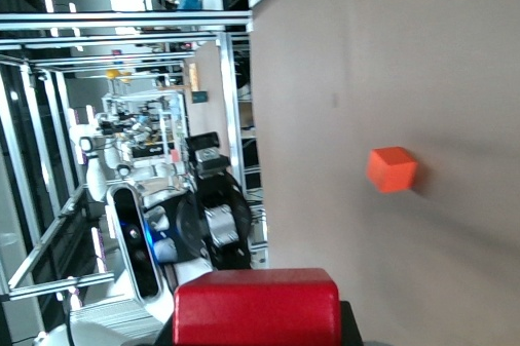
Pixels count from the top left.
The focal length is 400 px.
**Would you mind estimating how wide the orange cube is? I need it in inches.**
Approx. 3 in

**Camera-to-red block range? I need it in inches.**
Approx. 5 in

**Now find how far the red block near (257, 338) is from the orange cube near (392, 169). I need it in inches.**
Approx. 19 in

